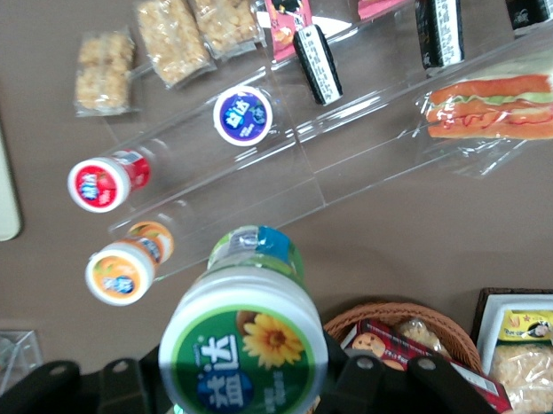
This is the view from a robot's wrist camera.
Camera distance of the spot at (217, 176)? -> 50.6 cm
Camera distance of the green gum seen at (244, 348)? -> 10.8 cm
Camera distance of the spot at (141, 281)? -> 30.3 cm
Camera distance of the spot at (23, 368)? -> 61.0 cm
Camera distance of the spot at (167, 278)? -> 56.0 cm
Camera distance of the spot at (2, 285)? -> 57.4 cm
